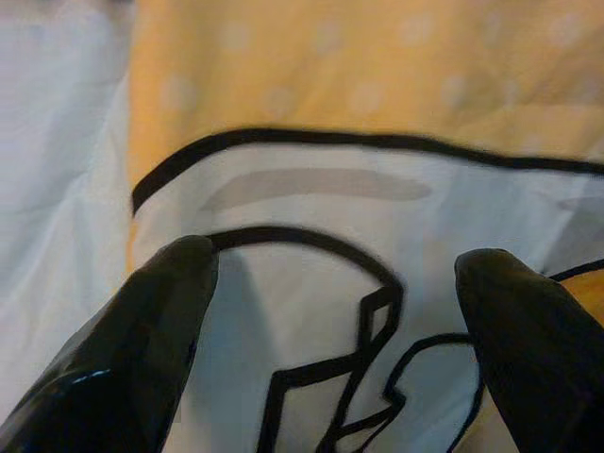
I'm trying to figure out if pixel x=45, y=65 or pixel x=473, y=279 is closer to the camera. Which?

Pixel x=473, y=279

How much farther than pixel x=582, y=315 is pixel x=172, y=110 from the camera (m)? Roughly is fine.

~0.04 m

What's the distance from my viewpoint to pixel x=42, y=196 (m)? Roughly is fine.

~0.13 m

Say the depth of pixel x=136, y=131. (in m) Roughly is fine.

~0.11 m

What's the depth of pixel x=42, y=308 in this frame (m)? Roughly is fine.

~0.12 m

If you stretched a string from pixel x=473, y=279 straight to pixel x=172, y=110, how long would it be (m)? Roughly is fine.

~0.09 m

